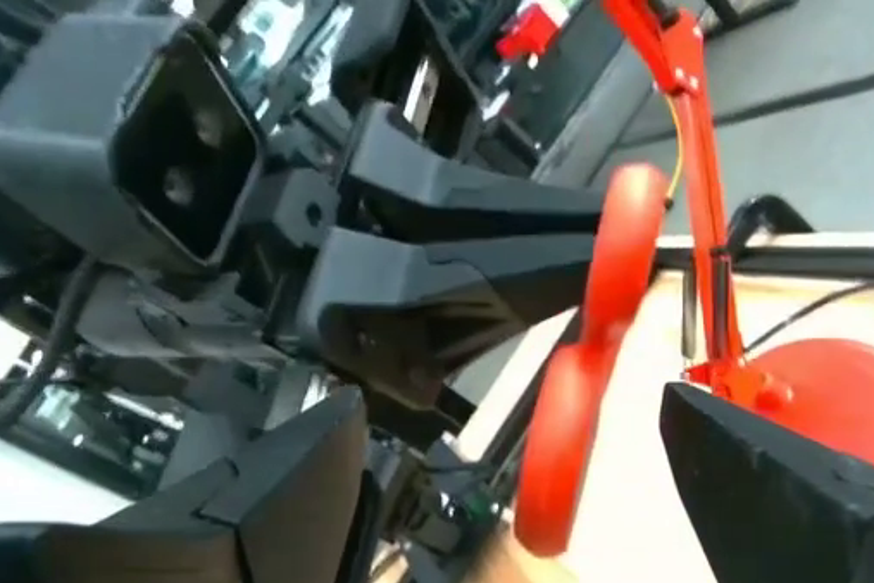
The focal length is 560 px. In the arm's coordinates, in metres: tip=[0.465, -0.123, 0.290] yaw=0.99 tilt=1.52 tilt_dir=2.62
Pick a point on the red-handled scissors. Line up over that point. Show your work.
Red-handled scissors: pixel (583, 373)
Going straight down, the gripper lands at: (534, 416)
Offset right in the image ≈ 0.013 m
Offset up in the image ≈ 0.002 m
Image right, in the arm's axes = (cos(yaw), sin(yaw)) = (cos(0.99), sin(0.99)) = (0.549, 0.836)
Image up, in the arm's axes = (-sin(yaw), cos(yaw)) = (-0.836, 0.549)
Move = offset right × image right + offset up × image up = 0.013 × (0.549, 0.836) + 0.002 × (-0.836, 0.549) = (0.005, 0.012) m
New position = tip + move = (0.465, -0.123) + (0.005, 0.012) = (0.470, -0.111) m
Distance to move = √(0.005² + 0.012²) = 0.013 m
Already lined up (within 0.02 m)? 0.013 < 0.02, so yes
